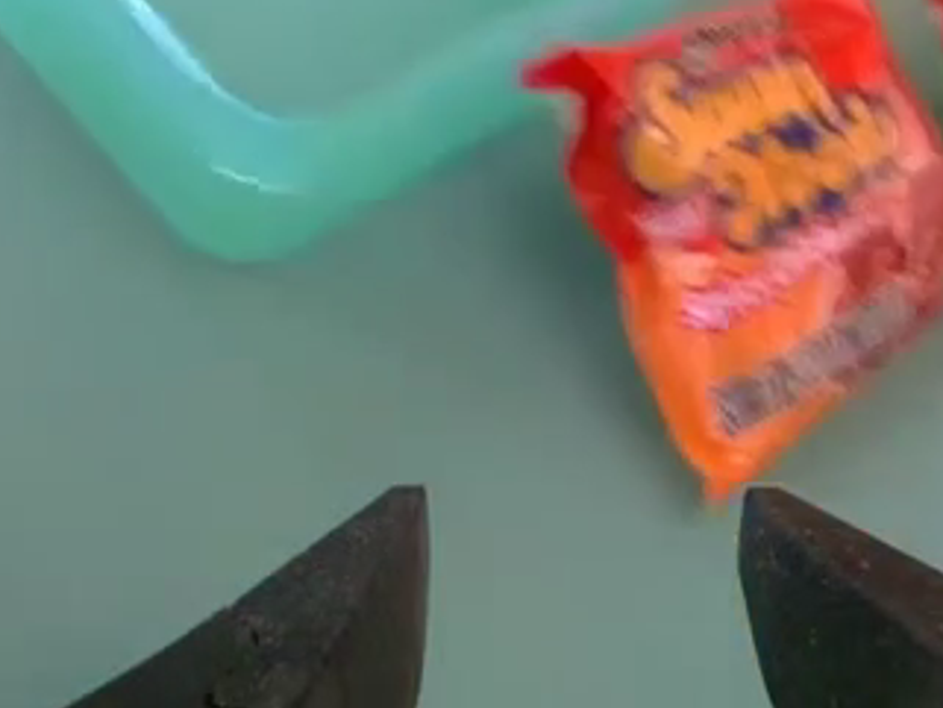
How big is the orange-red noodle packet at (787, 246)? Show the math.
Actual size ≈ 10.5 cm
Edges: (698, 21), (847, 395)
Size in the image = √((847 − 698)² + (395 − 21)²) = 403 px
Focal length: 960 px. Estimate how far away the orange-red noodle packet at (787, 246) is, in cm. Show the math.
Distance from the camera = focal length × actual size / size in the image = 960 × 10.5 / 403 = 25.0 cm
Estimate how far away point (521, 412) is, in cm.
23.7
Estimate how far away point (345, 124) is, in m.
0.188
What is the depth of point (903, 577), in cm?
8.0
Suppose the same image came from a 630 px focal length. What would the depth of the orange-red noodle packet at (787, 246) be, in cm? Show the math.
Distance from the camera = focal length × actual size / size in the image = 630 × 10.5 / 403 = 16.4 cm
